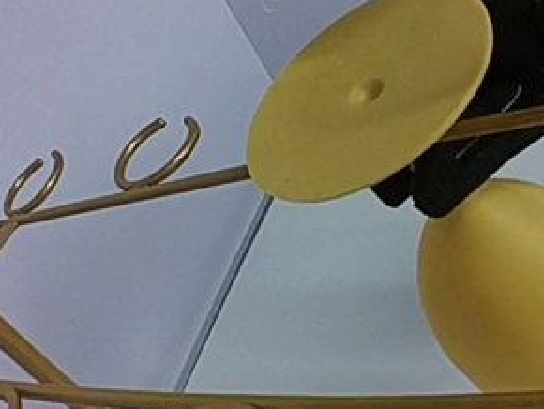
- Judge whether the point at 302,107 lies more than 16 inches away from the camera.
[a] No
[b] Yes
- [a]
- Which is further off, the point at 456,235 or the point at 287,289?
[a] the point at 456,235
[b] the point at 287,289
- [b]
- Which is the far one, the point at 220,237 or the point at 376,250?
[a] the point at 376,250
[b] the point at 220,237
- [b]
- Please tell me whether the point at 344,224 or the point at 19,164 is farther from the camera.
[a] the point at 344,224
[b] the point at 19,164
- [a]
- dist the point at 456,235 to the point at 344,224?
[a] 39.5 inches
[b] 18.7 inches
- [b]
- need distance the point at 19,164 to the point at 287,289
[a] 11.4 inches
[b] 17.7 inches
- [a]
